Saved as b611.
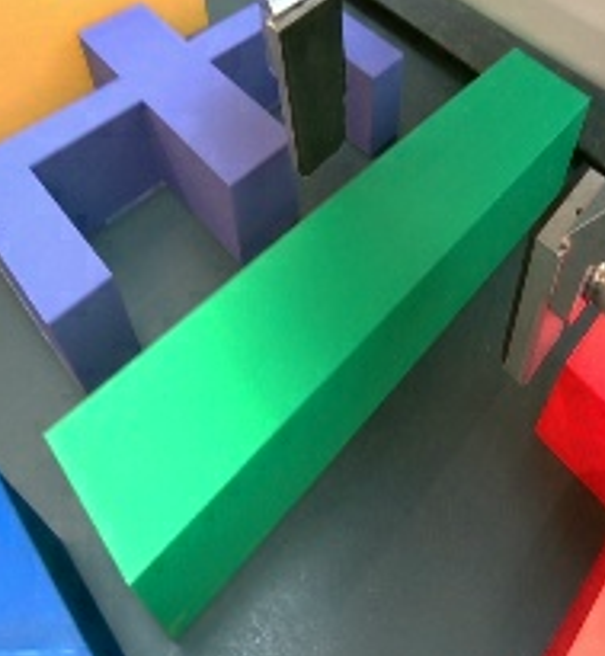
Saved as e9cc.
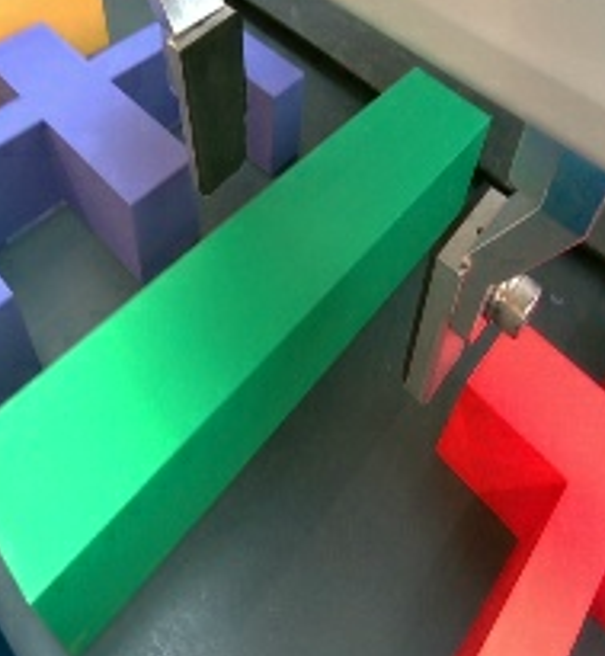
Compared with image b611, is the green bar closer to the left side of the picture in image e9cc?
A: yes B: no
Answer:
A
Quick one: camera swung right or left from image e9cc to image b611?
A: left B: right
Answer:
A
